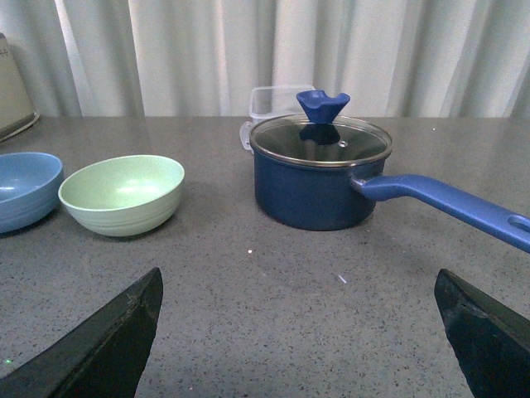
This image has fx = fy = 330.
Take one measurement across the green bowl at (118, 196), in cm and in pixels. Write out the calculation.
Physical span ≈ 12.6 cm
Edge pixels: (59, 195), (180, 195)
Span in pixels = 180 - 59 = 121 px
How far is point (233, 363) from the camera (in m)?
0.24
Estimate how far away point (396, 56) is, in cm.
70.9
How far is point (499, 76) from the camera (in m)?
0.76
